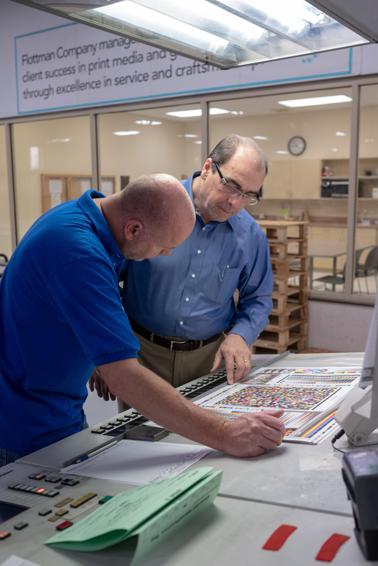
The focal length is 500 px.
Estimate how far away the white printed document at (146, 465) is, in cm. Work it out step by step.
Opposite edges: (61, 471), (213, 450)
Physical size ≈ 37.1 cm
Apparent size = √((213 - 61)² + (471 - 450)²) = 153 px
Distance from the camera = focal length × physical size / apparent size = 500 × 37.1 / 153 = 121.2 cm
